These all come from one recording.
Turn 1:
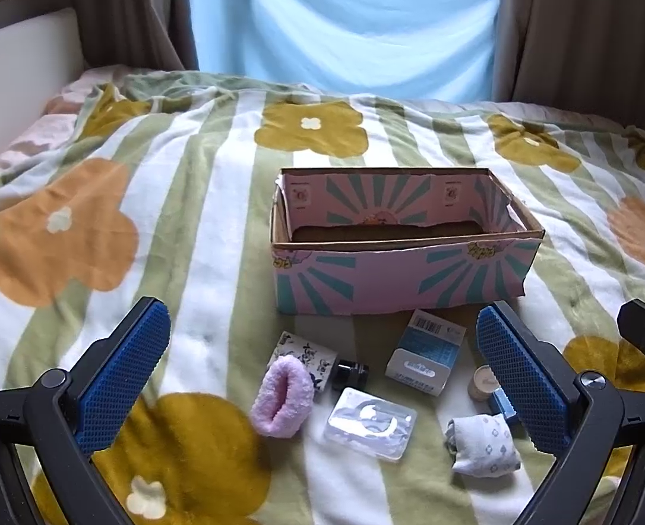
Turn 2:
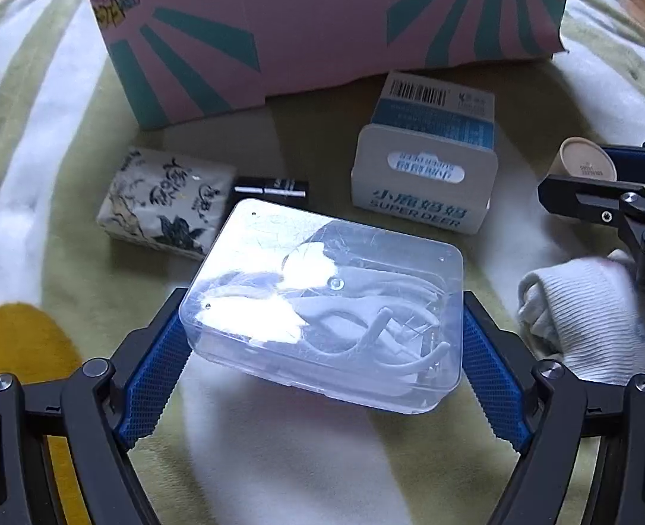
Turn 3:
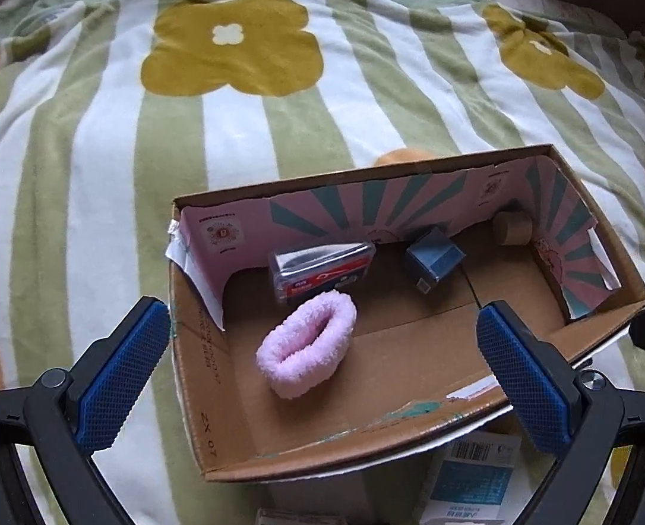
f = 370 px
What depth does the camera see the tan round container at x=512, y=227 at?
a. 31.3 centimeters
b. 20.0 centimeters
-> a
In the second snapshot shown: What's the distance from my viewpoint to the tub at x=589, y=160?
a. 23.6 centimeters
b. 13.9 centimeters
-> b
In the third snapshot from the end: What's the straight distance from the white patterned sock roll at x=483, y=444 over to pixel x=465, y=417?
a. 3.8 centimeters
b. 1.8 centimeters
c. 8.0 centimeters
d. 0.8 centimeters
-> a
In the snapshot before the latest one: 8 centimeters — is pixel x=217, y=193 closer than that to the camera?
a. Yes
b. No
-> b
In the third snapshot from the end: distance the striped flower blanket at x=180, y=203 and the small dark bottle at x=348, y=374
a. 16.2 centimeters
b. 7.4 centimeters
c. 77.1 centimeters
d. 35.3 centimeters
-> d
